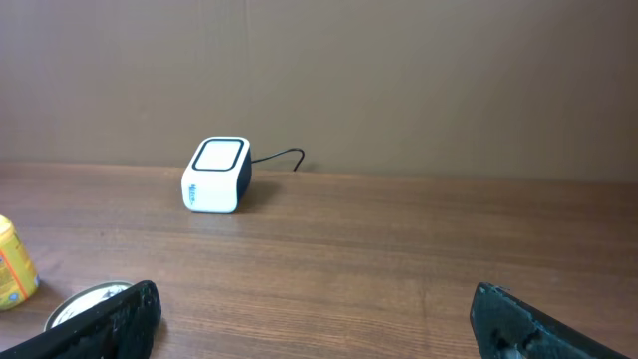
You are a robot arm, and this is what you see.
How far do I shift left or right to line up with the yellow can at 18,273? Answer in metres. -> Left: 0.32m.
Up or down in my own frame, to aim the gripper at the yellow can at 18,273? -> Down.
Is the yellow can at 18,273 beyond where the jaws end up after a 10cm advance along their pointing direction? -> Yes.
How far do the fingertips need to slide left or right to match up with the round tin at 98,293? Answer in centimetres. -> Left: 21cm.
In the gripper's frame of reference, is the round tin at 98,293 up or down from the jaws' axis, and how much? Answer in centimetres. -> Down: 16cm.
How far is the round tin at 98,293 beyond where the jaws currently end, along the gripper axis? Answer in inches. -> Roughly 6in.
